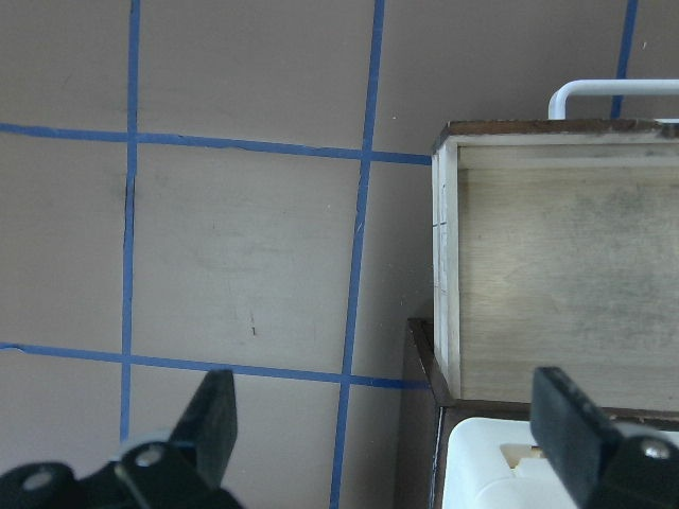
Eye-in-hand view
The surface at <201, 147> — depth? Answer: The surface at <201, 147> has a depth from the camera of 50.4 cm.
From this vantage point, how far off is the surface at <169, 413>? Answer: From the viewpoint of this photo, the surface at <169, 413> is 54.1 cm away.
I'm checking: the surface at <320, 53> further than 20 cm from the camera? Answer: yes
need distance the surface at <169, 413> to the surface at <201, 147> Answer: Between the surface at <169, 413> and the surface at <201, 147>, the distance is 28.8 cm.
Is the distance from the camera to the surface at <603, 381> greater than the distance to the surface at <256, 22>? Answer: no
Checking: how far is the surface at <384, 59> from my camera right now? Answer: The camera is separated from the surface at <384, 59> by 48.7 cm.
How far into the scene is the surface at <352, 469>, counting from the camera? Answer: The image puts the surface at <352, 469> at a depth of 54.3 cm.
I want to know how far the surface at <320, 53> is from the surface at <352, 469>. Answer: The distance from the surface at <320, 53> to the surface at <352, 469> is 43.8 cm.
